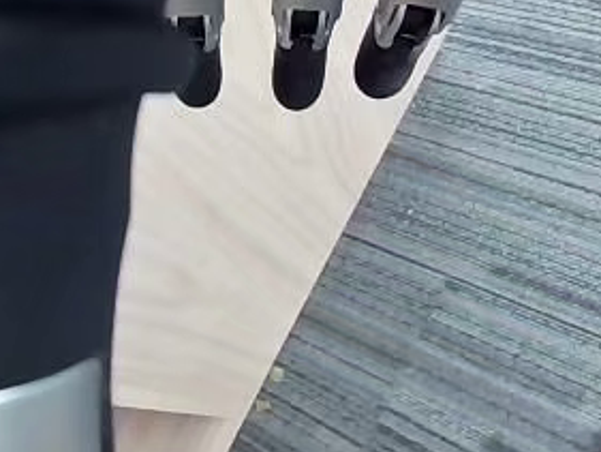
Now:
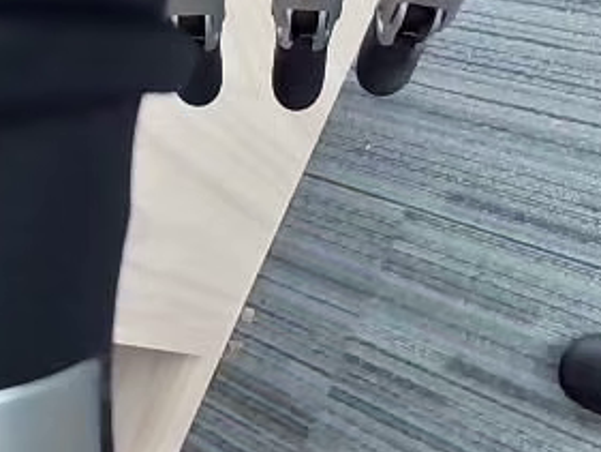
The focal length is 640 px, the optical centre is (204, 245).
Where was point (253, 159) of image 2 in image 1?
[297, 221]
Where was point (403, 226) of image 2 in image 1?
[442, 295]
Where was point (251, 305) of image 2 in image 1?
[280, 364]
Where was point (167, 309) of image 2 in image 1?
[196, 370]
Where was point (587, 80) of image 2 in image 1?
out of view
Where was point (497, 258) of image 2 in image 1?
[541, 336]
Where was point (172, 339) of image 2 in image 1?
[198, 401]
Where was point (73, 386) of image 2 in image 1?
on the gripper
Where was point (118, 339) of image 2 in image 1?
[152, 402]
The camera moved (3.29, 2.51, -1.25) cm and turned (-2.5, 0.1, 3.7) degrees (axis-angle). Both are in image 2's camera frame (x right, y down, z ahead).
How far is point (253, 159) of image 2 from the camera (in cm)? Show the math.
Match in image 1: (297, 221)
Lens distortion: small
With the camera's turn undone = (297, 221) rotated by (2.5, -0.1, -3.7) degrees = (293, 187)
Parallax in x = 293 - 253 = 40 px
Pixels from centre = 293 - 204 = 89 px
Depth = (focal length * move right - pixels from centre * move ahead) / parallax = (640 * 3.29 - 89 * (-1.25)) / 40 = (2105.6 - (-111.25)) / 40 = 2216.85 / 40 = 55.4 cm
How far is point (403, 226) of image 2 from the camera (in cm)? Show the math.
Match in image 1: (442, 295)
Lens distortion: small
With the camera's turn undone = (442, 295) rotated by (2.5, -0.1, -3.7) degrees = (442, 252)
Parallax in x = 442 - 403 = 39 px
Pixels from centre = 442 - 204 = 238 px
Depth = (focal length * move right - pixels from centre * move ahead) / parallax = (640 * 3.29 - 238 * (-1.25)) / 39 = (2105.6 - (-297.5)) / 39 = 2403.1 / 39 = 61.6 cm
